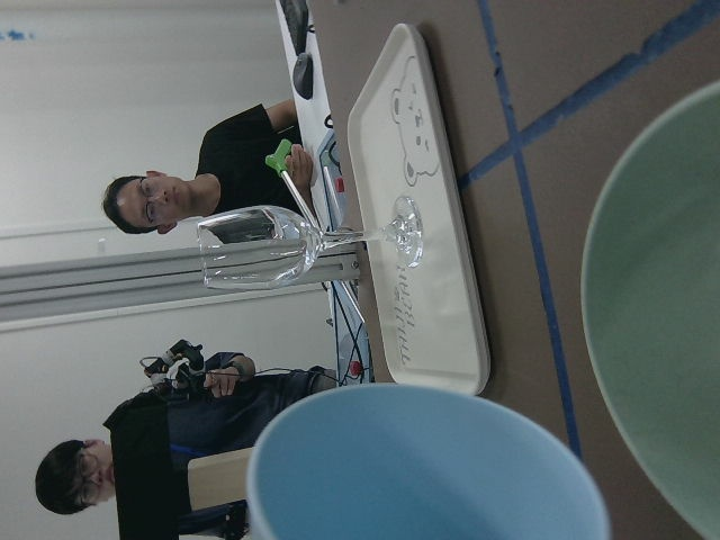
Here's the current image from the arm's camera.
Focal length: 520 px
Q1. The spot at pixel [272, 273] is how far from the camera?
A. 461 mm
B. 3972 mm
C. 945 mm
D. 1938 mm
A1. A

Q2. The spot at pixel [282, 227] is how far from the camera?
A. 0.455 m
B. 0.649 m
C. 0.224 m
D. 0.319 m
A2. A

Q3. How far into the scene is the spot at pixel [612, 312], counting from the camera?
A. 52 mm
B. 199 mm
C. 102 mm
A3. B

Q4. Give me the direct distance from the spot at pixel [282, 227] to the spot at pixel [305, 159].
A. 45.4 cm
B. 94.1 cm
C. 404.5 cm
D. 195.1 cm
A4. B

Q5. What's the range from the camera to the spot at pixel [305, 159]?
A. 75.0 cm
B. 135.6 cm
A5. B

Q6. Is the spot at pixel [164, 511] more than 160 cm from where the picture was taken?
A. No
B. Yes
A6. A

